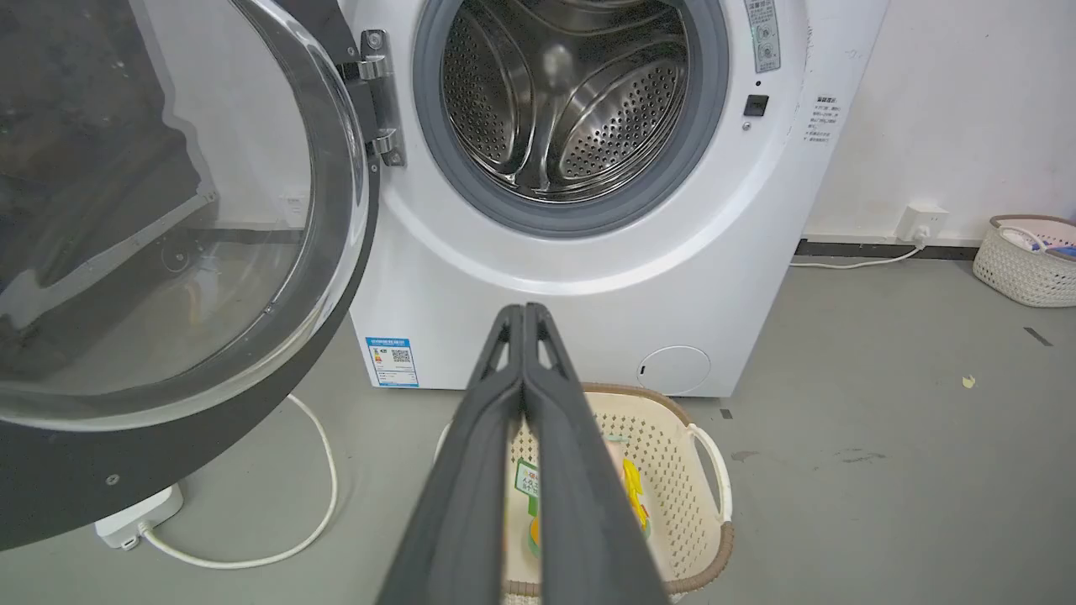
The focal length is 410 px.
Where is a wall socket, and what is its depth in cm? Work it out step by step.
Location: (925, 217)
Opposite edges: (913, 240), (930, 203)
Size in pixels = √((930 - 913)² + (240 - 203)²) = 41 px
True size ≈ 10.3 cm
Distance from the camera = focal length · true size / size in pixels = 410 · 10.3 / 41 = 103.0 cm
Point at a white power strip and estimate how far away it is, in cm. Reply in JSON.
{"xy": [118, 528], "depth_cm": 49.9}
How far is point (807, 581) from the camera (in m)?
0.485
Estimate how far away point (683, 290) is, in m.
0.559
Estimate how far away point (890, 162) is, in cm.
97.6
